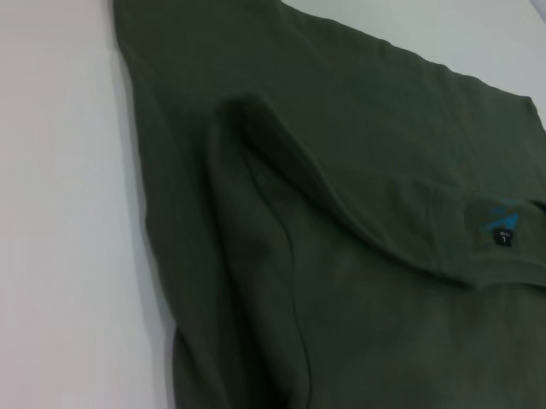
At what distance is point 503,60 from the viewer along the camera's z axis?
0.649 m

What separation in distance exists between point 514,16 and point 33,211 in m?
0.787

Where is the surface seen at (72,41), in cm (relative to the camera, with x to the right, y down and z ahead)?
(-10.6, -9.1, 28.6)

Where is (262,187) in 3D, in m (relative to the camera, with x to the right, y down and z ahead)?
(-0.003, -0.011, 0.299)

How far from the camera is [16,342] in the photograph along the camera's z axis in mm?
189

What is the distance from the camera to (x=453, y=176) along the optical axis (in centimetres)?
42.5

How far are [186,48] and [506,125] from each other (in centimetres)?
36.3

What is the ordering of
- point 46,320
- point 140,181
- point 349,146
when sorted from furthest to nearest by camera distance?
point 349,146
point 140,181
point 46,320

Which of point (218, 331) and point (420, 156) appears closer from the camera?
point (218, 331)

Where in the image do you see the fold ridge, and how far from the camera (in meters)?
(281, 170), 0.313 meters

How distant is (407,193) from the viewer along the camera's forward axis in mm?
368

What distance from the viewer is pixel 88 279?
0.710 feet

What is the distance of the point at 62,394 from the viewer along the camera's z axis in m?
0.188

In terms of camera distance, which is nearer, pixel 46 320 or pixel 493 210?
pixel 46 320

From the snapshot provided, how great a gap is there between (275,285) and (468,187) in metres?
0.236

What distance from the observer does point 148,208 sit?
0.822ft

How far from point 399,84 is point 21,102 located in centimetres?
32.5

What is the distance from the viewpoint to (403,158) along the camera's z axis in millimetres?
399
